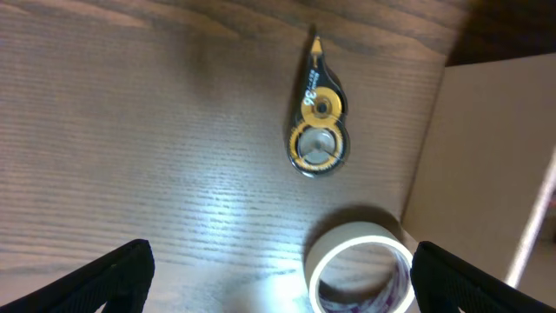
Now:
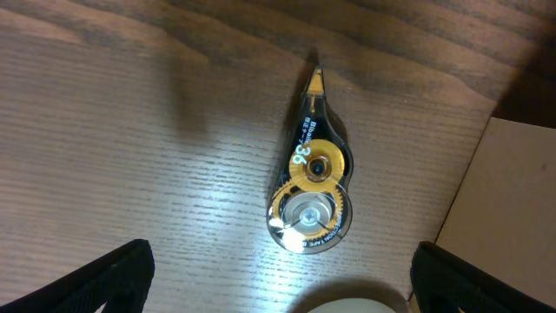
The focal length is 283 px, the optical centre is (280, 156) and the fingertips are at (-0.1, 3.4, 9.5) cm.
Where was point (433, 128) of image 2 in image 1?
[404, 78]
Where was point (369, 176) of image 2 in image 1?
[360, 117]
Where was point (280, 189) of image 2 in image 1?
[294, 128]
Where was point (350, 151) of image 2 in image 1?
[344, 95]
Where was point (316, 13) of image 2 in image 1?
out of view
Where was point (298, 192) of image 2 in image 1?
[309, 129]
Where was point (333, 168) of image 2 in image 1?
[333, 108]
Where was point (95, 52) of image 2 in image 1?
[159, 34]
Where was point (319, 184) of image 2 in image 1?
[324, 121]
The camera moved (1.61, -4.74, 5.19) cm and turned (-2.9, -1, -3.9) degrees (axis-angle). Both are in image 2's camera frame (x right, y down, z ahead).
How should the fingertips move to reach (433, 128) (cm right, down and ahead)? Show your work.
Match in image 1: (404, 78)
Lens distortion: small
Corrected for the turn = (404, 78) rotated by (2.9, 1, 3.9) degrees = (417, 71)
Parallax in y = 71 − 128 = -57 px
Pixels from centre = 71 − 156 = -85 px
Depth = (focal length × move down − pixels from centre × move ahead) ÷ parallax = (283 × (-4.74) − (-85) × 5.19) ÷ (-57) = (-1341.42 − (-441.15)) ÷ (-57) = -900.27 ÷ (-57) = 15.8 cm
Right of the camera = (x − centre x) × depth ÷ focal length = (433 − 280) × 15.8 ÷ 283 = 8.5 cm
Down from the camera = (y − centre y) × depth ÷ focal length = (128 − 156) × 15.8 ÷ 283 = -1.6 cm
From the fingertips = (right, down, depth) − fingertips = (8.5, -1.6, 15.8) − (-0.1, 3.4, 9.5) = (8.6, -5.0, 6.3) cm
Between the fingers? no
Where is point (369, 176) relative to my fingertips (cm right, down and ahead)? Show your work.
Match in image 1: (360, 117)
Lens distortion: small
Corrected for the turn = (360, 117) rotated by (2.9, 1, 3.9) degrees = (369, 108)
Parallax in y = 108 − 176 = -68 px
Pixels from centre = 108 − 156 = -48 px
Depth = (focal length × move down − pixels from centre × move ahead) ÷ parallax = (283 × (-4.74) − (-48) × 5.19) ÷ (-68) = (-1341.42 − (-249.12)) ÷ (-68) = -1092.3 ÷ (-68) = 16.1 cm
Right of the camera = (x − centre x) × depth ÷ focal length = (369 − 280) × 16.1 ÷ 283 = 5.1 cm
Down from the camera = (y − centre y) × depth ÷ focal length = (176 − 156) × 16.1 ÷ 283 = 1.1 cm
From the fingertips = (right, down, depth) − fingertips = (5.1, 1.1, 16.1) − (-0.1, 3.4, 9.5) = (5.2, -2.3, 6.6) cm
Between the fingers? no
